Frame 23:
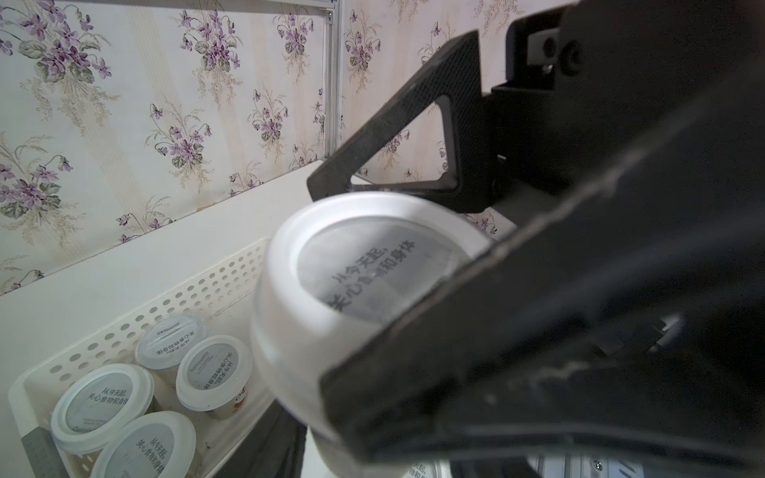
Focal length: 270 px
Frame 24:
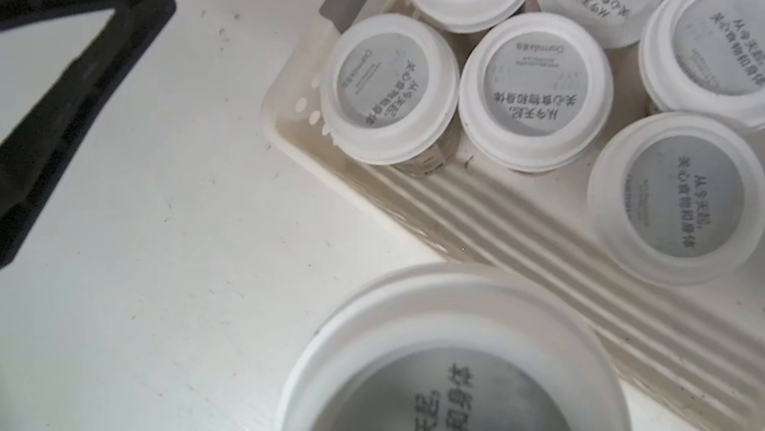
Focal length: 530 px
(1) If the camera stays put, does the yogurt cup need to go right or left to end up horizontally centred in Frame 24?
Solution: left
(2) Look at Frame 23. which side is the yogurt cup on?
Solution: left
